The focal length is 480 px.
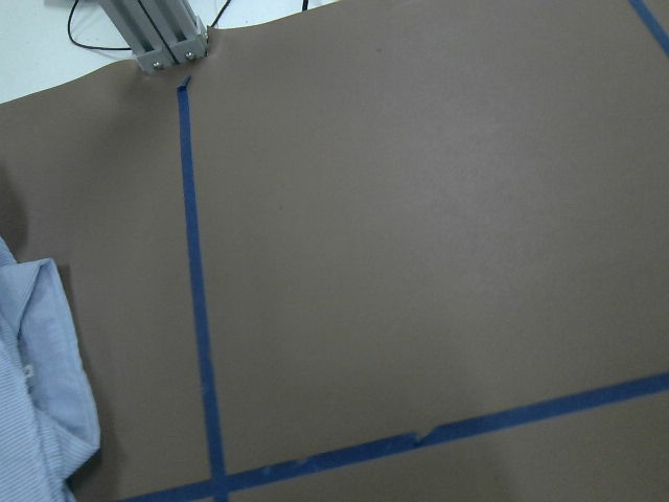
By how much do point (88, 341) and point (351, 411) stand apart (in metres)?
0.206

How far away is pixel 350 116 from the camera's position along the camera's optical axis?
0.406 meters

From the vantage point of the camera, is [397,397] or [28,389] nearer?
[397,397]

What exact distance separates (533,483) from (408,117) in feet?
0.898

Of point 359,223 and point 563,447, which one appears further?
point 359,223

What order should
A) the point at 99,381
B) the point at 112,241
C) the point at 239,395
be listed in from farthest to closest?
1. the point at 112,241
2. the point at 99,381
3. the point at 239,395

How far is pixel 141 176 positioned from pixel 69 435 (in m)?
0.212

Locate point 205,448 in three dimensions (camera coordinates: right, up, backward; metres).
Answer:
(-0.083, -0.126, -0.307)

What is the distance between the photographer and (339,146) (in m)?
0.394

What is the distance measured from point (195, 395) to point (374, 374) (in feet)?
0.398

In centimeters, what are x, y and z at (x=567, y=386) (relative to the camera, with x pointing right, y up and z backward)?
(13.7, -8.1, -28.5)

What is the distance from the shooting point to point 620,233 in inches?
12.62

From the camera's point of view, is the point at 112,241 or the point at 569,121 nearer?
the point at 569,121

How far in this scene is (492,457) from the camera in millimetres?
277

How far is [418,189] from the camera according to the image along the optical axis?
0.363 meters

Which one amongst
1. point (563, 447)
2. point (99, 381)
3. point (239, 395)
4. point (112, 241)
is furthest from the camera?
point (112, 241)

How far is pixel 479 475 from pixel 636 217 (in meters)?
0.198

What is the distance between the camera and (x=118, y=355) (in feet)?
1.152

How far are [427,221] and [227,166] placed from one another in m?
0.174

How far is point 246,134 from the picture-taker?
16.46 inches

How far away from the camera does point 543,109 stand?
1.225ft

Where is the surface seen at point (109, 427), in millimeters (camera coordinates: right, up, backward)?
(-153, -120, -327)

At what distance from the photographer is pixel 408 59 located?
1.380 feet
